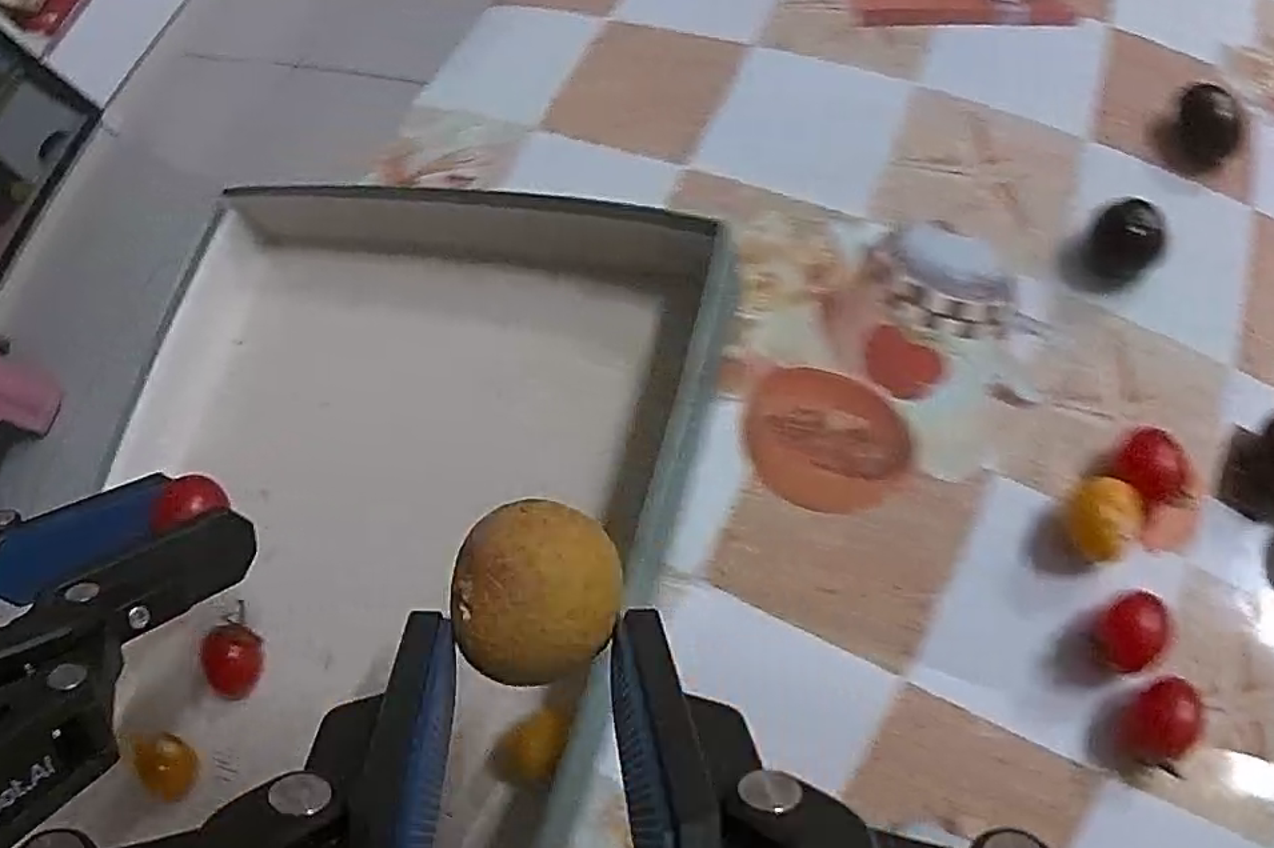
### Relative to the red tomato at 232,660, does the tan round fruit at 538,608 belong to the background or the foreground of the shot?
the foreground

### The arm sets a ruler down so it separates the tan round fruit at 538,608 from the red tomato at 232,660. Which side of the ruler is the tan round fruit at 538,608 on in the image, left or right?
right

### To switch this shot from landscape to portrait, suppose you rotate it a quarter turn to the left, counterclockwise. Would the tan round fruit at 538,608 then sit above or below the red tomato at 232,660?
above

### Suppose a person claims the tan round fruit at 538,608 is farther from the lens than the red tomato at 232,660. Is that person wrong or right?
wrong

